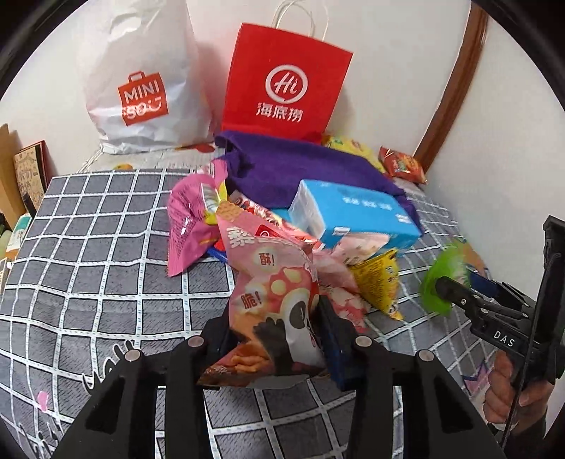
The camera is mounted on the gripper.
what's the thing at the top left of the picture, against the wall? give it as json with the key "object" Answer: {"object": "white plastic bag"}
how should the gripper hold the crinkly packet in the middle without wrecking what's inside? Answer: pinch it gently by a sealed edge and lift slowly so the contents don't get crushed.
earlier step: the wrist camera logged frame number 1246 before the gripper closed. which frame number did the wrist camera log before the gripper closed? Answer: frame 1246
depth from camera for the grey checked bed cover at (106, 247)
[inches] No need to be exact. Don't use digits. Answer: Seven inches
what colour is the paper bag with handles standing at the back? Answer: red
